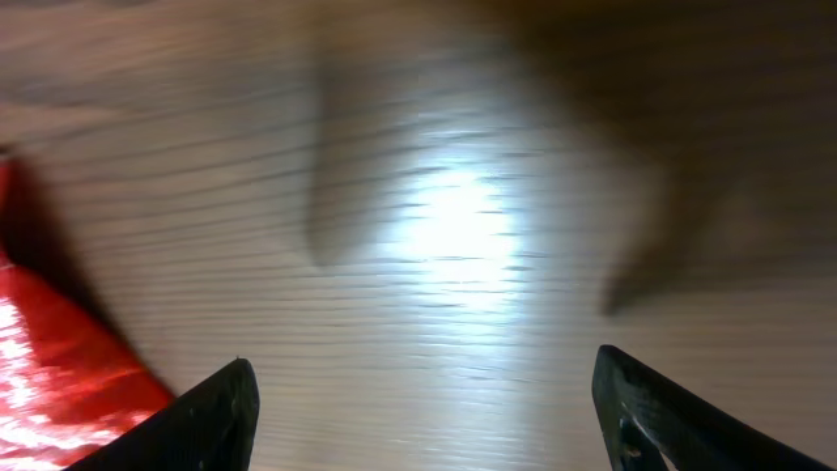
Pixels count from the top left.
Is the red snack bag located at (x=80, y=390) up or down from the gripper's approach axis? down
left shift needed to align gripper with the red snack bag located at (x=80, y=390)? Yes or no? yes
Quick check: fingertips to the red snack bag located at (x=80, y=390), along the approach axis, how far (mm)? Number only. 33
